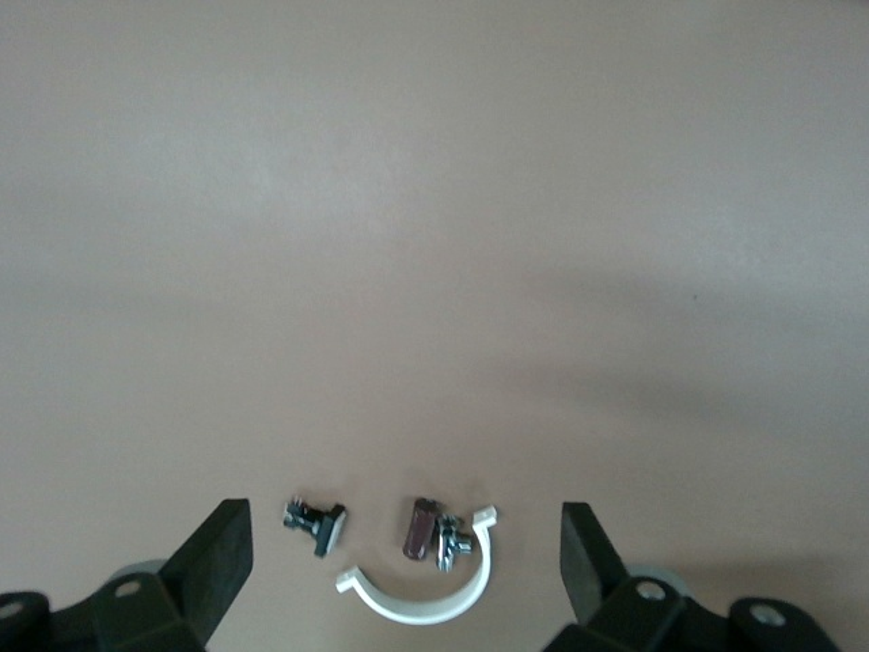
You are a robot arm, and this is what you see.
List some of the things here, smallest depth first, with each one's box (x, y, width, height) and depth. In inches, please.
- black metal bolt: [284, 497, 64, 60], 22.4 in
- silver metal fitting: [436, 515, 37, 57], 22.5 in
- white curved plastic piece: [335, 505, 162, 120], 23.1 in

